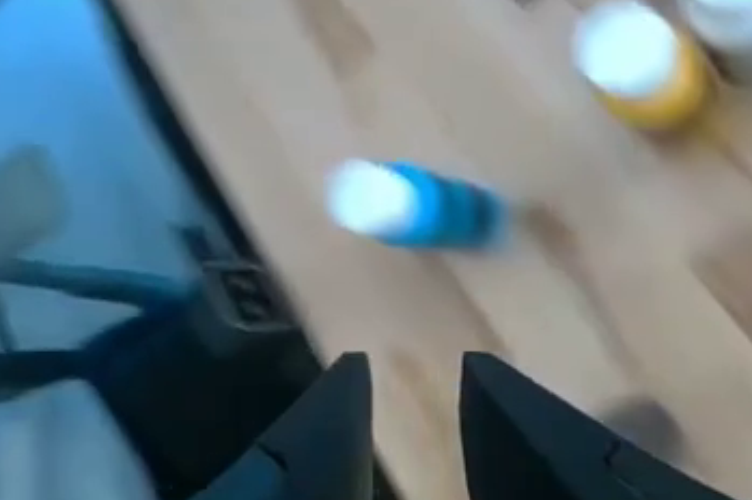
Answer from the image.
- how far sideways is the yellow bottle at (643,65) from the tool tip
I need it in inches.
- right: 3 inches
- How far ahead, along the approach direction, is the yellow bottle at (643,65) from the gripper fingers (inches)?
- 5 inches
- After a 8 inches push forward along its pointing axis, is the end effector still shy of the tiny blue white-capped bottle at (404,205)? (yes/no)
- no
- Follow the gripper's pointing line: does it get within 2 inches of the tiny blue white-capped bottle at (404,205)? (yes/no)
- yes
